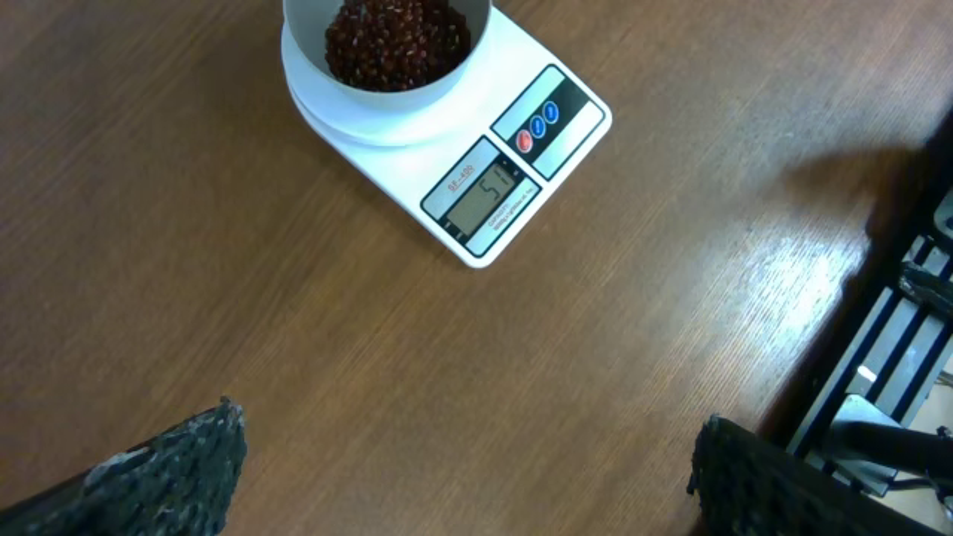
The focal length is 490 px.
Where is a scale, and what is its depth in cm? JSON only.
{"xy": [471, 158], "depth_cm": 33.1}
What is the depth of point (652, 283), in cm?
34.6
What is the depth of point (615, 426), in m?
0.33
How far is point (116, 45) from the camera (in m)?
0.36
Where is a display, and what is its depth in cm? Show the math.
Position in the image: (495, 185)
Edges: (456, 227), (506, 172)
Apparent size = √((506 - 456)² + (227 - 172)²) = 74 px
Actual size ≈ 5.2 cm
Depth = focal length · actual size / apparent size = 490 · 5.2 / 74 = 34.4 cm
